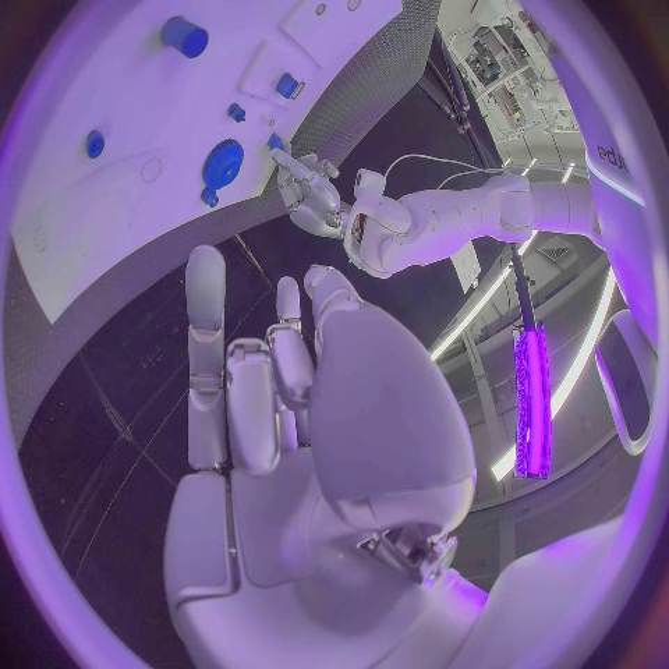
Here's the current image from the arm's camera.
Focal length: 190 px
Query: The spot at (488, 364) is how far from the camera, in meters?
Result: 1.845 meters
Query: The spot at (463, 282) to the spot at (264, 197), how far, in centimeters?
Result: 117.4 centimeters
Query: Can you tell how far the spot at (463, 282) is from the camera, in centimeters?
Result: 98.9 centimeters
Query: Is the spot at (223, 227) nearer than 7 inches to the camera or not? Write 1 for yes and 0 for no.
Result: 0
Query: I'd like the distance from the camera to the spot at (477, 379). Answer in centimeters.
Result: 174.2 centimeters
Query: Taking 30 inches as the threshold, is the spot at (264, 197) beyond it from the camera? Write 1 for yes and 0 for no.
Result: 0
